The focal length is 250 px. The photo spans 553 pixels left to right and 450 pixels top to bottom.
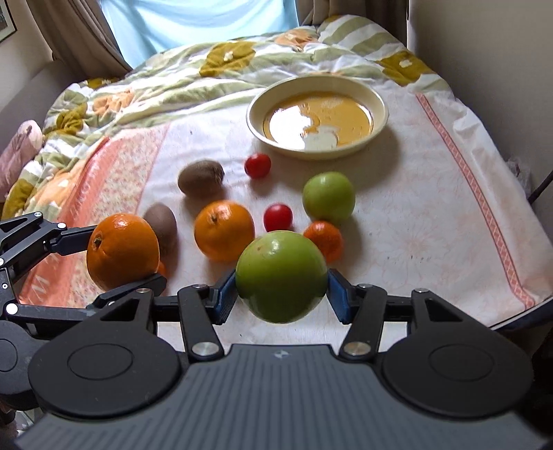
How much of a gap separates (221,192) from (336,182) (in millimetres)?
150

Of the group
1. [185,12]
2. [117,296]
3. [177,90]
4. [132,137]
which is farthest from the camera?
[185,12]

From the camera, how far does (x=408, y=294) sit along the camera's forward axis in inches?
8.43

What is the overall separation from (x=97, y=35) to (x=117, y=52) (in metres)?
0.204

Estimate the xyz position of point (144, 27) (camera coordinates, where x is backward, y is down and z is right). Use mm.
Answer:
(-1150, -1179, -859)

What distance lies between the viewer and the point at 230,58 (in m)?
0.902

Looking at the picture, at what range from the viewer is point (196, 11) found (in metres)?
1.133

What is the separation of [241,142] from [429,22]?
1.212 meters

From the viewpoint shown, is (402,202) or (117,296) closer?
(117,296)

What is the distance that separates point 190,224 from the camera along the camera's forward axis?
0.986ft

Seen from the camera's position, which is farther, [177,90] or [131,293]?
[177,90]

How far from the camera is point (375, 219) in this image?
265mm

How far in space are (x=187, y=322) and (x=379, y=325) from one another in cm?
5.8

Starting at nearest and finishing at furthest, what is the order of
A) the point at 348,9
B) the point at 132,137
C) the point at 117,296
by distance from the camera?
the point at 117,296 → the point at 132,137 → the point at 348,9

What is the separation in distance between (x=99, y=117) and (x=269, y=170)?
1.065 meters

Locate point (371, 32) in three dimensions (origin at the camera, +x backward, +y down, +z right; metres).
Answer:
(-0.852, -0.775, 0.394)

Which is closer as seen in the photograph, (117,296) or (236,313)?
(117,296)

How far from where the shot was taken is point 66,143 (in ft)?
2.644

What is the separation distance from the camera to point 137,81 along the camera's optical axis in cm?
105.2

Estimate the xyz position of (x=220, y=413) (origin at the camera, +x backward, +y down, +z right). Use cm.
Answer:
(-3.6, 3.7, -1.1)

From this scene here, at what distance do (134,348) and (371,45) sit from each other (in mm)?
1171

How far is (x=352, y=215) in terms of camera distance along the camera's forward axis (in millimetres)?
273

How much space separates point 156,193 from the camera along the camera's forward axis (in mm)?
341
